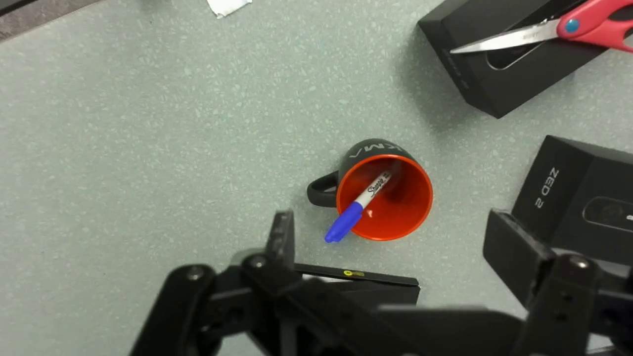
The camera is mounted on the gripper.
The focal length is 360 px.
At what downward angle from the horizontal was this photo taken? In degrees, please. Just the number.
69
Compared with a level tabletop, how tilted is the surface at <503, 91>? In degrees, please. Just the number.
14
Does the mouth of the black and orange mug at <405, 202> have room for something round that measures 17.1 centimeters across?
No.
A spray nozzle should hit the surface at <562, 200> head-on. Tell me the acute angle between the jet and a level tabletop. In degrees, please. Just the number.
1
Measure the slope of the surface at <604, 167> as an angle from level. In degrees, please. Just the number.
7
